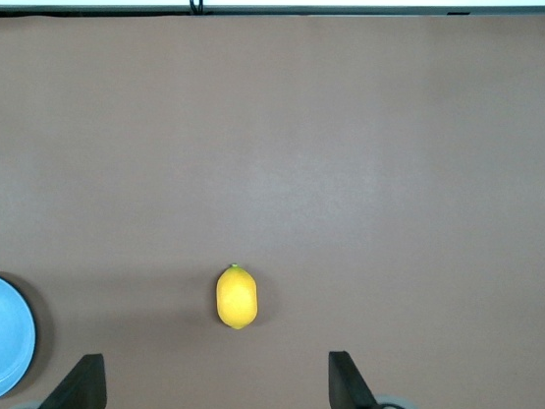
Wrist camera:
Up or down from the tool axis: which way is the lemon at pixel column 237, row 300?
It's down in the gripper's frame.
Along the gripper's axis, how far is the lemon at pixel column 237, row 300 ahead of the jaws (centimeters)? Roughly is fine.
About 35 centimeters, forward only.
